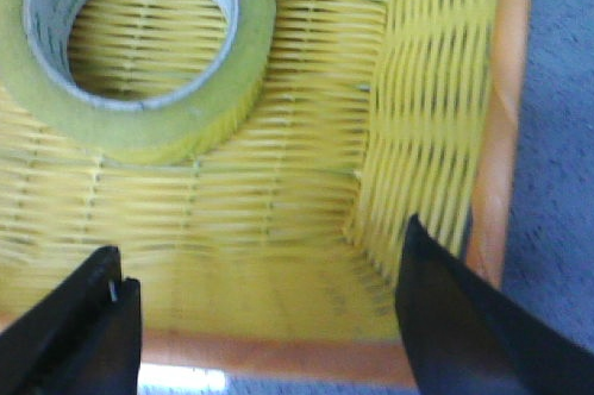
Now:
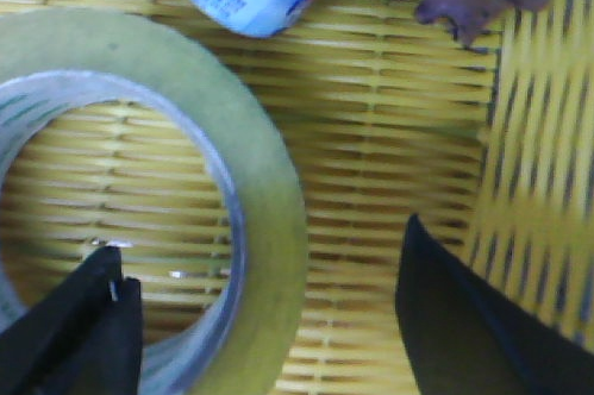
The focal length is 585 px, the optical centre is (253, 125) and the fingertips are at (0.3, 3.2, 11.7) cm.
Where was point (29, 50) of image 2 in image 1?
out of view
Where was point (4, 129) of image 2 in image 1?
out of view
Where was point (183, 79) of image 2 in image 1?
out of view
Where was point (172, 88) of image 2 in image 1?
out of view
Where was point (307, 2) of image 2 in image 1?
out of view
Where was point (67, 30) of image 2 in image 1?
out of view
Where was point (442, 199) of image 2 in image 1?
[361, 37]
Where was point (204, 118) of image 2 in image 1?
out of view
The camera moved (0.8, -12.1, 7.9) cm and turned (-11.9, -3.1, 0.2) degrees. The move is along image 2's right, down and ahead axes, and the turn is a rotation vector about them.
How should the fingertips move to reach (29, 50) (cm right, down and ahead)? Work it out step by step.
Match in image 1: out of view, so can't triangulate
Depth by eye ≈ 13.8 cm
Right of the camera = (x − centre x) × depth ÷ focal length = (29 − 253) × 13.8 ÷ 585 = -5.3 cm
Down from the camera = (y − centre y) × depth ÷ focal length = (50 − 125) × 13.8 ÷ 585 = -1.8 cm
Offset = (right, down, depth) − fingertips = (-5.3, -1.8, 13.8) − (0.3, 3.2, 11.7) = (-5.6, -5.0, 2.1) cm
Would the fingertips close on that exact spot? no
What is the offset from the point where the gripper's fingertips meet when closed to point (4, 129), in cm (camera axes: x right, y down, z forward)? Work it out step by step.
Match in image 1: out of view, so can't triangulate
Depth by eye ≈ 16.0 cm
Right of the camera = (x − centre x) × depth ÷ focal length = (4 − 253) × 16.0 ÷ 585 = -6.8 cm
Down from the camera = (y − centre y) × depth ÷ focal length = (129 − 125) × 16.0 ÷ 585 = 0.1 cm
Offset = (right, down, depth) − fingertips = (-6.8, 0.1, 16.0) − (0.3, 3.2, 11.7) = (-7.1, -3.1, 4.3) cm
Would the fingertips close on that exact spot? no
